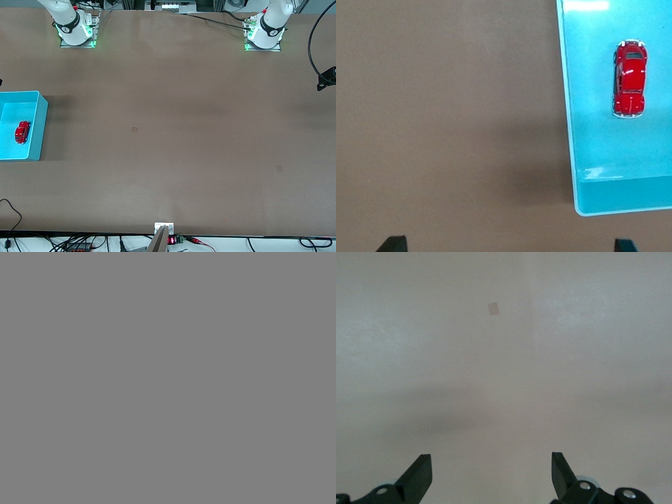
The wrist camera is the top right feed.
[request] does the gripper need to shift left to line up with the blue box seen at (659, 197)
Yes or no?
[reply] No
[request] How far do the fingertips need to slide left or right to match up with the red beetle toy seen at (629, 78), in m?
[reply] Right 0.146 m
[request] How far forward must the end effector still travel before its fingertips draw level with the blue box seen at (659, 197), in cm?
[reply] Approx. 32.6 cm
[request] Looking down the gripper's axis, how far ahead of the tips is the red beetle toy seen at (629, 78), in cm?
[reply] Approx. 34.9 cm
